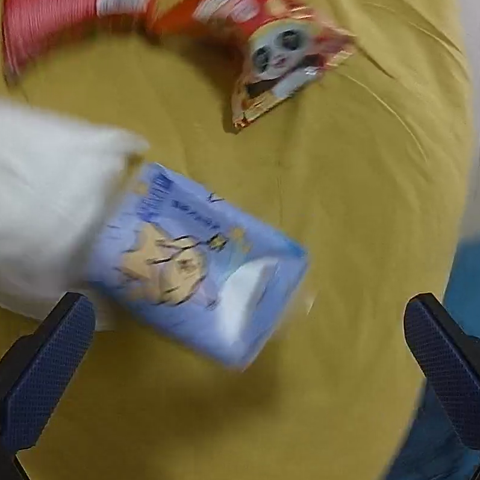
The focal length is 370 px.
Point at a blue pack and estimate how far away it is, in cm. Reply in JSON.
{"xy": [190, 263], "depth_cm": 17.7}
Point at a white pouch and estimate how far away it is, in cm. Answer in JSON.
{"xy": [29, 181], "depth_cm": 16.6}
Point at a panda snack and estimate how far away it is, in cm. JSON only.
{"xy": [253, 7], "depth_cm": 19.7}
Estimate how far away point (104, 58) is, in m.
0.214
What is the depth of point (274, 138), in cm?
22.1
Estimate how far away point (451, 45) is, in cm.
25.8
